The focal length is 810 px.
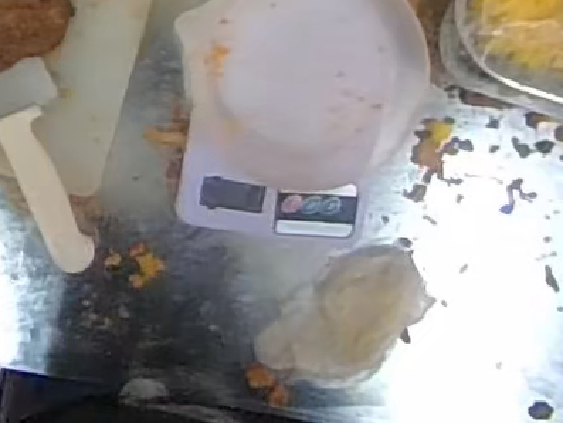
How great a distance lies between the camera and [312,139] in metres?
0.594

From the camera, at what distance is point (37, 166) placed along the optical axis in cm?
57.4

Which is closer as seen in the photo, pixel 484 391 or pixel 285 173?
pixel 285 173

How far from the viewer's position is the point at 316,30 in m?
0.563

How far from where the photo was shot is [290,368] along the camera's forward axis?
644 mm

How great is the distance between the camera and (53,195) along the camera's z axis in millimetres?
580

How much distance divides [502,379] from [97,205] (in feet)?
1.136

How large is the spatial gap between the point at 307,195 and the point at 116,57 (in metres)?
0.173

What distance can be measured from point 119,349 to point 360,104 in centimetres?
25.9

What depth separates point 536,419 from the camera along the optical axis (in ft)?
2.300

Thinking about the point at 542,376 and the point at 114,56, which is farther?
the point at 542,376

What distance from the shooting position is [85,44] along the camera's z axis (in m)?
0.576

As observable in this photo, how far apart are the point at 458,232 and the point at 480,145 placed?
0.069 metres

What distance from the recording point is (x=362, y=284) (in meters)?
0.636

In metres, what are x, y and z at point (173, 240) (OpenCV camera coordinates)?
(-0.083, 0.022, 0.622)

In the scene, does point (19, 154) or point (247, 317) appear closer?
point (19, 154)

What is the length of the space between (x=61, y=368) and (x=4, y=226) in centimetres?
11.8

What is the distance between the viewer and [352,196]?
0.611m

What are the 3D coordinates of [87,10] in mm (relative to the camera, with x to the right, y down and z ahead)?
(-141, -147, 571)

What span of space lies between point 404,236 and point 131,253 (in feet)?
0.694

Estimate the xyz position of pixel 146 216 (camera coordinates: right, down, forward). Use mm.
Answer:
(-103, 4, 615)
